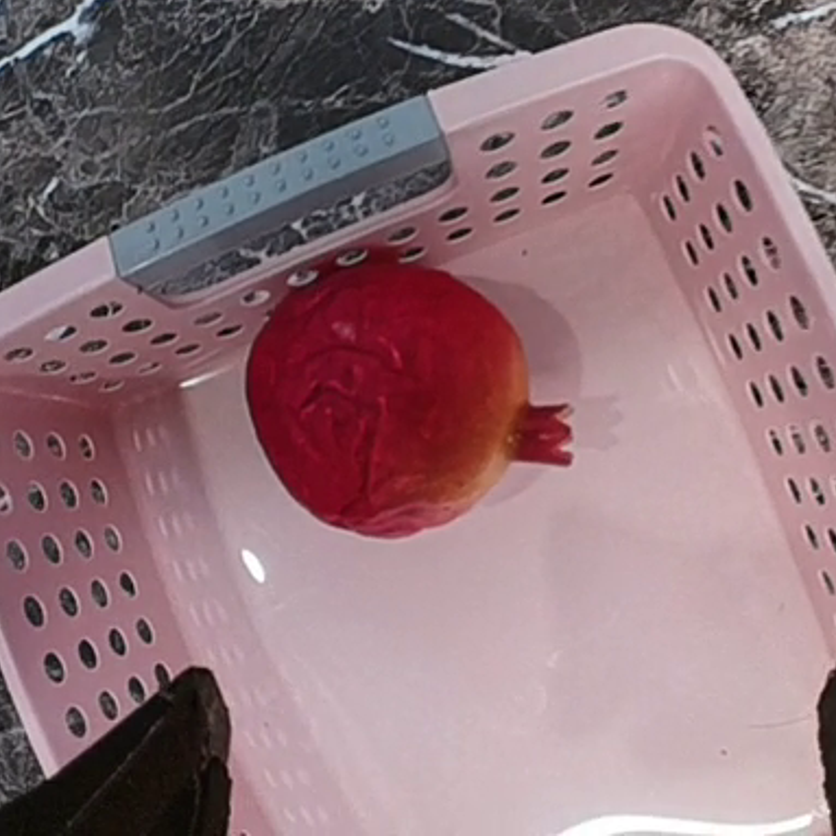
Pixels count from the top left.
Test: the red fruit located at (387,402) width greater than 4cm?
Yes.
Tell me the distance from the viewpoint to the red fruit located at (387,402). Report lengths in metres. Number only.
0.16
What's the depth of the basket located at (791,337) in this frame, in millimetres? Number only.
168
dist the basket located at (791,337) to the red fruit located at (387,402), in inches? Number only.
4
